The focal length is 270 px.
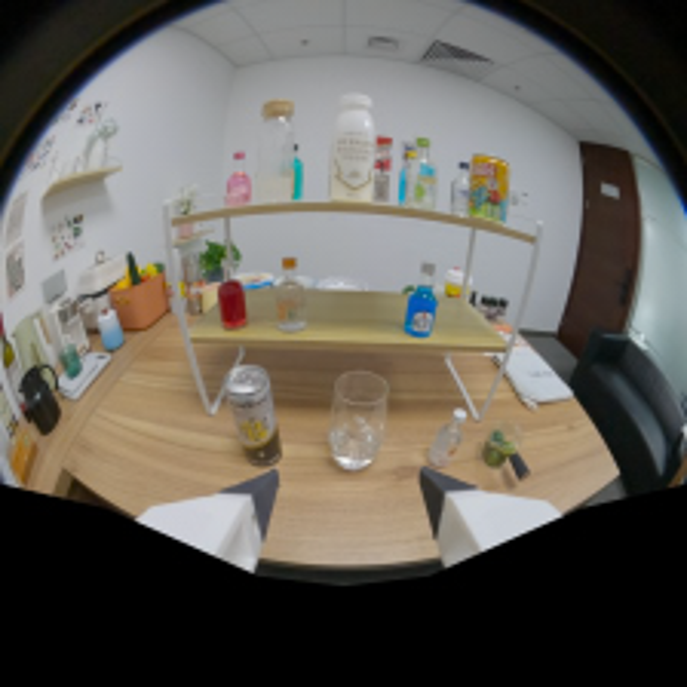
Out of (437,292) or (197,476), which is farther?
(437,292)

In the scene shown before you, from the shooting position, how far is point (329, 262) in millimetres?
2092

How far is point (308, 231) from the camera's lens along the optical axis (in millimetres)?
1957

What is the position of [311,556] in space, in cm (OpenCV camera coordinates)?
(-3.7, 24.4, 23.5)

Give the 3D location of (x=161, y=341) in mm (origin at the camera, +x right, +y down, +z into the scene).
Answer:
(-506, -10, 619)

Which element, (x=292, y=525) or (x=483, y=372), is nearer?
(x=292, y=525)

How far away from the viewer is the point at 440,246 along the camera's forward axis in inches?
78.88

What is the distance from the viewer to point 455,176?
168.6cm

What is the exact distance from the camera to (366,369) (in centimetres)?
56.1

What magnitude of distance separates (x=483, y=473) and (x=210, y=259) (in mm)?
1551

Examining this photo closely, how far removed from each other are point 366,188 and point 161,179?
1424 mm

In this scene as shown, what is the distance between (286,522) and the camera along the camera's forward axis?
0.273 meters

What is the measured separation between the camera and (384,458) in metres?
0.369

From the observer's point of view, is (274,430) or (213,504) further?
(274,430)

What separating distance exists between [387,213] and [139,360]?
66.0 centimetres

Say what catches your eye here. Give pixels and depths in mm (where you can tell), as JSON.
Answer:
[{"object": "two-tier shelf", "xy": [354, 323], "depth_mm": 389}, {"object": "wooden table", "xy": [154, 430], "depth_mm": 366}, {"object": "clear drinking glass", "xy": [357, 421]}, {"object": "blue bottle", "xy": [421, 308], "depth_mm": 337}, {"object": "small clear bottle", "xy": [446, 437]}]

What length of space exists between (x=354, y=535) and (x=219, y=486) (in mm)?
192

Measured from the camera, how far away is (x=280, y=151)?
0.785ft
